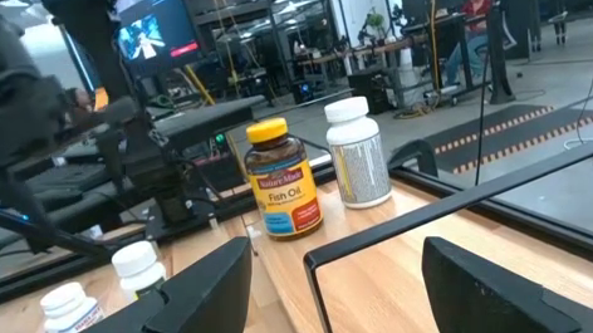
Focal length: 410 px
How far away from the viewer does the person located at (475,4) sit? Roughly 143.3 in.
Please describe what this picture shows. Several bottles, including one labelled as fish oil, stand on a wooden surface near black gripper fingers and robotic equipment, with a busy workspace in the background.
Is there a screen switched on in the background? Yes, there is.
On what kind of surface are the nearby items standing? They are standing on a light wooden tabletop.
